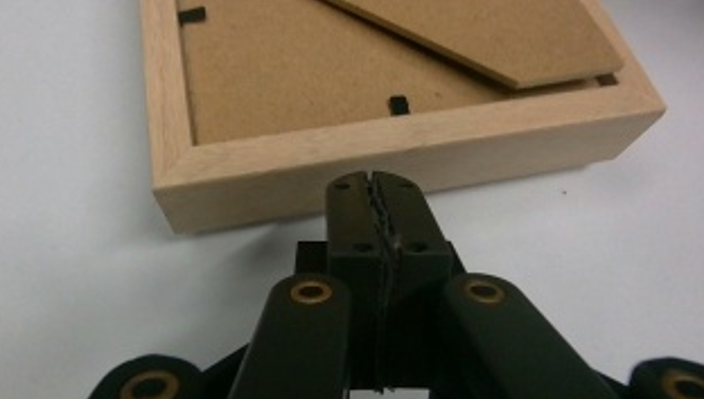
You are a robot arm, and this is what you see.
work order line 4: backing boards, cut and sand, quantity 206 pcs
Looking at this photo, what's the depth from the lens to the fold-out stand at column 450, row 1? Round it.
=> 14 cm.
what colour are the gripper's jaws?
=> black or very dark
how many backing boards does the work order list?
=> 206 pcs
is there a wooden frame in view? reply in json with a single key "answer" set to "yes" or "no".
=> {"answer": "yes"}
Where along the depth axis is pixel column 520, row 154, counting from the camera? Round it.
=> 13 cm.
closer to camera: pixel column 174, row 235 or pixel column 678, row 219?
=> Pixel column 174, row 235.
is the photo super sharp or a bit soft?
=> a bit soft
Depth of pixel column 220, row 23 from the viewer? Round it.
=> 12 cm.
